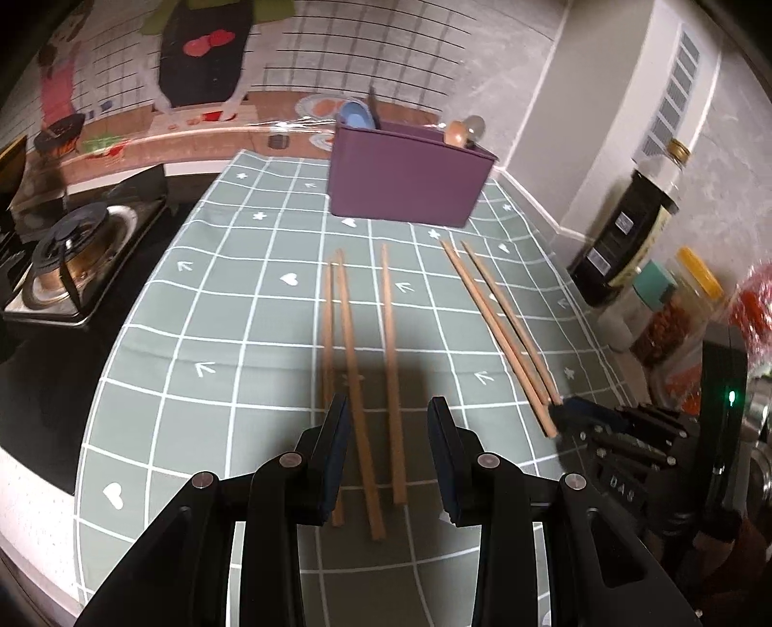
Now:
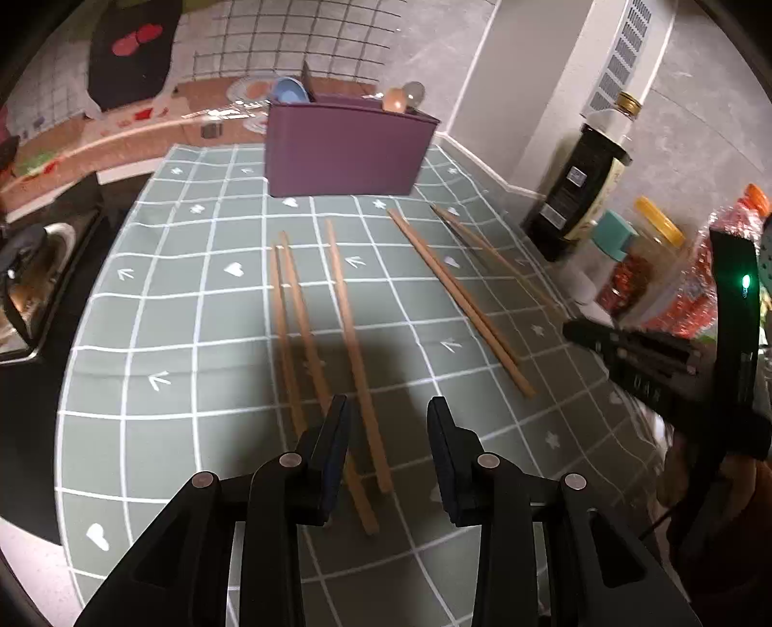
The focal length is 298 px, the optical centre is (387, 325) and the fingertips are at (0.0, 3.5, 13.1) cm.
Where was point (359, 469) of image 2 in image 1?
[378, 479]
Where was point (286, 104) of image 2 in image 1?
[352, 128]
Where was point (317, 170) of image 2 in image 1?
[378, 195]
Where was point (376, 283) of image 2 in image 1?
[422, 310]
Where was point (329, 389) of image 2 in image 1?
[363, 402]
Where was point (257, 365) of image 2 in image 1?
[299, 370]
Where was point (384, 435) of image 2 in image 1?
[407, 452]
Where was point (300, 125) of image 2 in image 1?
[364, 150]
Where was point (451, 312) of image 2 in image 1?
[488, 346]
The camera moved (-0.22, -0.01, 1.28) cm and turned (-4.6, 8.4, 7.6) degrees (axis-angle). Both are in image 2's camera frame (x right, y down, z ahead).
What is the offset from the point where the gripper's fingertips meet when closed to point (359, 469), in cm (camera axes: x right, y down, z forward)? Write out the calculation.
In image 1: (378, 479)
Lens distortion: too large to triangulate
Depth ≈ 14.4 cm
Right of the camera ≈ -1.5 cm
Down from the camera ≈ 7.6 cm
Offset = (right, down, depth) − fingertips = (-1.5, 7.6, 14.4) − (0.0, 3.5, 13.1) = (-1.5, 4.1, 1.3) cm
Is that point where the fingertips would close? no
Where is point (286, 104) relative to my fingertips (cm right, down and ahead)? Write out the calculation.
In image 1: (352, 128)
Lens distortion: too large to triangulate
Depth ≈ 19.9 cm
Right of the camera ≈ -9.0 cm
Down from the camera ≈ -19.7 cm
Offset = (right, down, depth) − fingertips = (-9.0, -19.7, 19.9) − (0.0, 3.5, 13.1) = (-9.0, -23.2, 6.8) cm
Is that point where the fingertips would close? no
